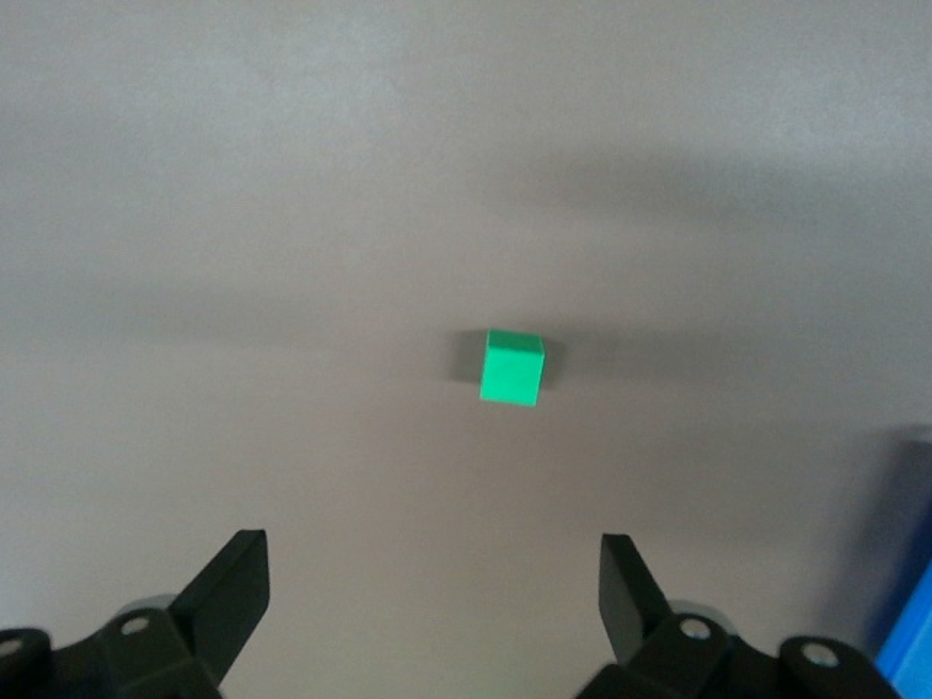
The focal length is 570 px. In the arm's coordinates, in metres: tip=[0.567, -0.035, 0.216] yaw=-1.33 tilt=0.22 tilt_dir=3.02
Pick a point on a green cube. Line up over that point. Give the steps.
Green cube: pixel (510, 369)
Where the gripper would land: (480, 355)
Gap right in the picture ≈ 0.019 m
Gap up in the picture ≈ 0.003 m
Picture right, in the arm's axes = (cos(yaw), sin(yaw)) = (cos(-1.33), sin(-1.33)) = (0.238, -0.971)
Picture up, in the arm's axes = (-sin(yaw), cos(yaw)) = (0.971, 0.238)
Move = gap right × picture right + gap up × picture up = 0.019 × (0.238, -0.971) + 0.003 × (0.971, 0.238) = (0.007, -0.018) m
Target = tip + move = (0.567, -0.035) + (0.007, -0.018) = (0.574, -0.053) m
Length of the move = √(0.007² + (-0.018)²) = 0.019 m
Lined up before the move (within 0.02 m)? 0.019 < 0.02, so yes
